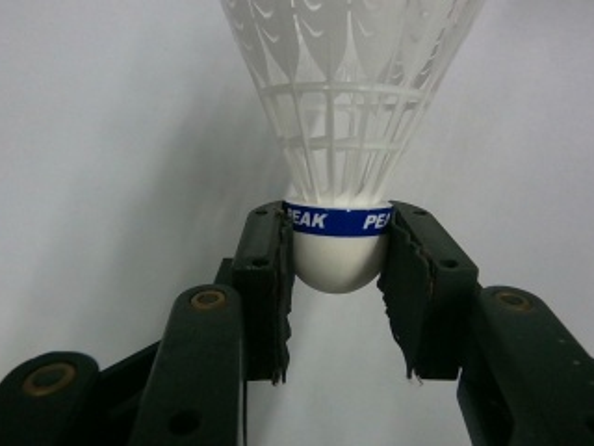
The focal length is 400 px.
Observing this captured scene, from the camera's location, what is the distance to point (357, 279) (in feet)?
0.306

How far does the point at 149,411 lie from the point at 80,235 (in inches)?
5.85

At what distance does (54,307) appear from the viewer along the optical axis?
17.2cm

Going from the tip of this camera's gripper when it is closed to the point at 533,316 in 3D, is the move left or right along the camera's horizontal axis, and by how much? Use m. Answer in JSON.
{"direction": "right", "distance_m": 0.030}

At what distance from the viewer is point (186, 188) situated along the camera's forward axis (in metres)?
0.179

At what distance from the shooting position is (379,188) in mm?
89

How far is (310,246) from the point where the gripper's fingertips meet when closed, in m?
0.022

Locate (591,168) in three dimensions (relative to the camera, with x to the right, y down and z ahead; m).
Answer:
(0.136, -0.025, 0.184)

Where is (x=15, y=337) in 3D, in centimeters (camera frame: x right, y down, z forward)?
(-11.9, 4.8, 17.0)

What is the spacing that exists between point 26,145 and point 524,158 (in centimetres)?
22.6

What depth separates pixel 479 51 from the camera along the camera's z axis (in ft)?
0.621

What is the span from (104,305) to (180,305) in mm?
120

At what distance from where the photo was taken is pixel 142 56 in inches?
7.32

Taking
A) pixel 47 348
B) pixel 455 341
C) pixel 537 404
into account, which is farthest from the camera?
pixel 47 348

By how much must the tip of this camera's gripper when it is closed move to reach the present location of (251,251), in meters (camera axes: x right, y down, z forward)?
(-0.020, -0.002, -0.030)

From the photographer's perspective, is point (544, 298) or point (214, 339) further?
point (544, 298)

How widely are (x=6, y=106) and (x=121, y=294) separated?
3.98 inches

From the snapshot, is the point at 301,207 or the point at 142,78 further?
the point at 142,78

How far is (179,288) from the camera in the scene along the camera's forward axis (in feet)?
0.569

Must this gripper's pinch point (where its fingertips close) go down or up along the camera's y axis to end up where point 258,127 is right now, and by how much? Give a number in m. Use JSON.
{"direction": "up", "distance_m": 0.051}

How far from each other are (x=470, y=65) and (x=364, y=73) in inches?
5.57

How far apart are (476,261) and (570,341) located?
0.122 metres

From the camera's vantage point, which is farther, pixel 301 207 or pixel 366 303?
pixel 366 303

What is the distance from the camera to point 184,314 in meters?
0.068

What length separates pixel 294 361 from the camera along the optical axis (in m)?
0.171

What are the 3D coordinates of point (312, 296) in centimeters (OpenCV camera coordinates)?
(0.7, 3.2, 17.4)

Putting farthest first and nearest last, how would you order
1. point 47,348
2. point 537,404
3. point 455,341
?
point 47,348 > point 455,341 > point 537,404
